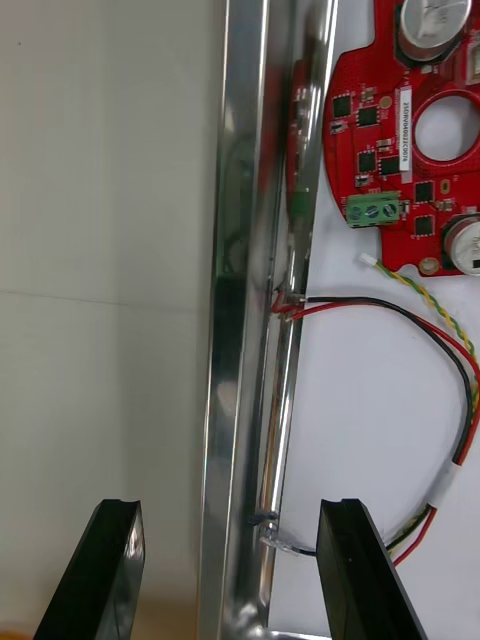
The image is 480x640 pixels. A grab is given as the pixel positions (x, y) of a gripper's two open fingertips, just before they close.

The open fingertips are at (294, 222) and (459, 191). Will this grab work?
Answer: No

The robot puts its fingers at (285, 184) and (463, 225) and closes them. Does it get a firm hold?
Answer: No

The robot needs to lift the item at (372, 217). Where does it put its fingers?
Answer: [[371, 157], [373, 256]]

